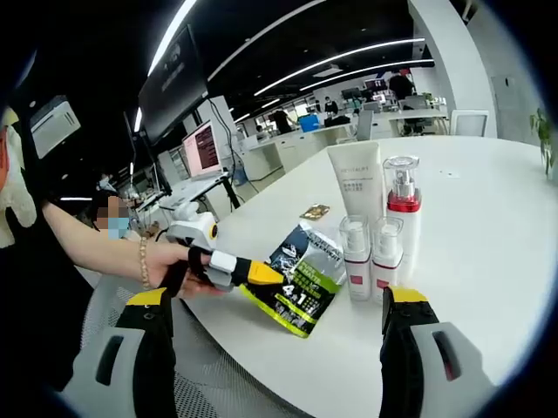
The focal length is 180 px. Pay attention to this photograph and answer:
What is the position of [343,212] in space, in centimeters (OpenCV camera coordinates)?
(16.0, 0.5, 42.2)

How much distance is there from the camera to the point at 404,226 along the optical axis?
15.6 centimetres

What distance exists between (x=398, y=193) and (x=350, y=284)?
119 mm

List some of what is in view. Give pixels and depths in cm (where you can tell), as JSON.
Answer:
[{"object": "red-collared pump bottle", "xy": [402, 209], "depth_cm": 15.4}, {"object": "green sachet", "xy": [301, 283], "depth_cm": 23.9}, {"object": "white table", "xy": [488, 226]}, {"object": "white tube", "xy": [356, 183], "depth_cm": 18.9}]

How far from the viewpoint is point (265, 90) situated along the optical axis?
4.61 metres

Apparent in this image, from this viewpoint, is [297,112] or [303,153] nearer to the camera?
[303,153]

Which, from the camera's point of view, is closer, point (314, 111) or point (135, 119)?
point (135, 119)

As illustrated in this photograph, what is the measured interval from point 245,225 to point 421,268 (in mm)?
477

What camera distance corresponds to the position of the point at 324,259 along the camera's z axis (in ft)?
0.87

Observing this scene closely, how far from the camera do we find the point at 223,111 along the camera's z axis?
13.373 feet

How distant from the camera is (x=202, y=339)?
23.6cm

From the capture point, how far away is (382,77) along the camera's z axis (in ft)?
11.37

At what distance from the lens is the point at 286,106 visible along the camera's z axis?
5.07 m

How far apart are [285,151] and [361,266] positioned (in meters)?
3.05

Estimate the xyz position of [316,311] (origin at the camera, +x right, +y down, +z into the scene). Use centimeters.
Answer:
(5.4, 13.6, 21.6)

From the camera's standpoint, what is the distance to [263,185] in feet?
11.51

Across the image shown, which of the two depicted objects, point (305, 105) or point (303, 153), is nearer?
point (303, 153)

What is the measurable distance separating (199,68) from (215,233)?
1.887 feet
